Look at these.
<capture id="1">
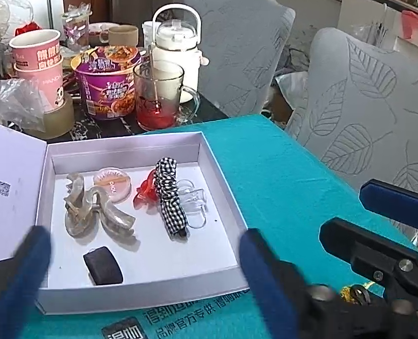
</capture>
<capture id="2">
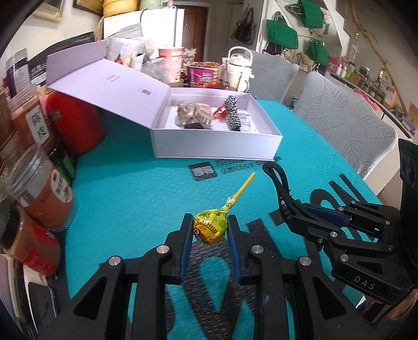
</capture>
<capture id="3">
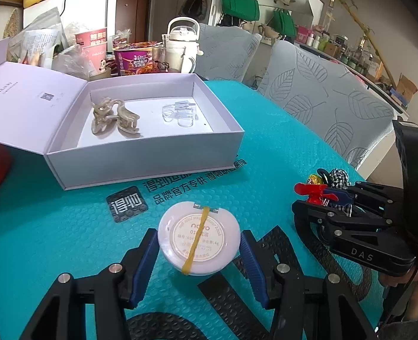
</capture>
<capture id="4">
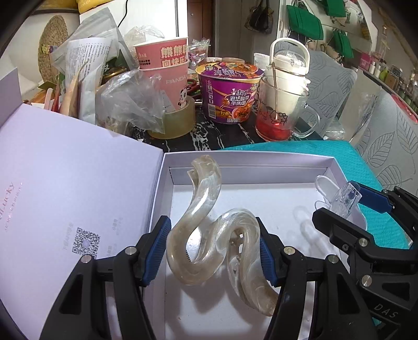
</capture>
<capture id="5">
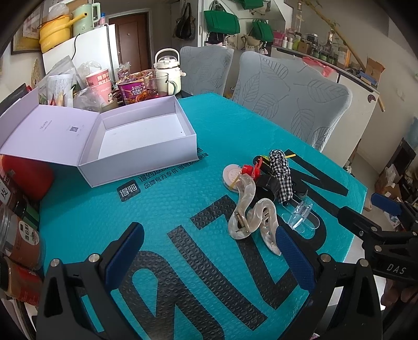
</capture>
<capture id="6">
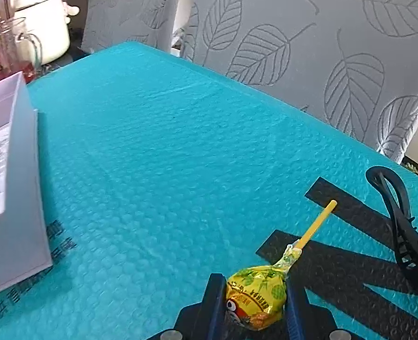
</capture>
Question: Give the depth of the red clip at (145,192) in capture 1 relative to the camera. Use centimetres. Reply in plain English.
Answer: Its depth is about 37.1 cm.

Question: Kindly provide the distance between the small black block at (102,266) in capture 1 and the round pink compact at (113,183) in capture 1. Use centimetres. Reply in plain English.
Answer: Around 13.8 cm, point to point.

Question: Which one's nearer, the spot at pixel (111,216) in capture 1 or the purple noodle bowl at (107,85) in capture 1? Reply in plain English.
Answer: Looks like the spot at pixel (111,216) in capture 1.

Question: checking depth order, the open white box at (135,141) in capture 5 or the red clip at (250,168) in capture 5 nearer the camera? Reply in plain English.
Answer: The red clip, it seems.

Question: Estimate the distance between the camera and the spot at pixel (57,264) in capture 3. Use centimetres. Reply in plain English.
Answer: Its depth is about 10.4 cm.

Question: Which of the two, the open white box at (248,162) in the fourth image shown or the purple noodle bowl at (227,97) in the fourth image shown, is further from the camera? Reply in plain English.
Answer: That would be the purple noodle bowl.

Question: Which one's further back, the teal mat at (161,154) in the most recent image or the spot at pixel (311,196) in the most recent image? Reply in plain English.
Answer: The teal mat at (161,154) in the most recent image, I'd say.

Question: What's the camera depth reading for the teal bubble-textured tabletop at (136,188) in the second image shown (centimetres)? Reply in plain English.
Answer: 21.2 cm or so.

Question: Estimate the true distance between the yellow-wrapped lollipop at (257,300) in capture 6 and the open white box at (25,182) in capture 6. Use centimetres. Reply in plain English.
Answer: approx 17.0 cm

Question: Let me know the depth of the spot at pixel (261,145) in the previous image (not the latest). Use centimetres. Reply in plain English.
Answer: It's about 32.6 cm away.

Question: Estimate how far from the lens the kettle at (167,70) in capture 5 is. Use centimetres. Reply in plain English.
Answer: Close to 45.9 cm.

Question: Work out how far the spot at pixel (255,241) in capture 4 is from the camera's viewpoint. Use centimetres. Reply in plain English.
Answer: Roughly 8.3 cm.

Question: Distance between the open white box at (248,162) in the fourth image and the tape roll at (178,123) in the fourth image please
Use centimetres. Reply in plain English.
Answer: 15.0 cm

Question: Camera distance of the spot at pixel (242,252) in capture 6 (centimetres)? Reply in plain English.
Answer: 16.3 cm.

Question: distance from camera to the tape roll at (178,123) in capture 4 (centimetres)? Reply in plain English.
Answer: The depth is 25.7 cm.

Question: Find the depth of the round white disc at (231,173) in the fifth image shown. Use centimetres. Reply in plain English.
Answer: 25.0 cm or so.

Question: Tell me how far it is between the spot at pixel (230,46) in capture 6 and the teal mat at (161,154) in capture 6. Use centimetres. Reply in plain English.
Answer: Just about 26.6 cm.

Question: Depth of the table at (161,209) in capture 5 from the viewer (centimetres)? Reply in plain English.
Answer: I'd say 22.0 cm.

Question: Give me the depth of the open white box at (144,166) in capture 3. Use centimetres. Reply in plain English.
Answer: Its depth is about 18.0 cm.

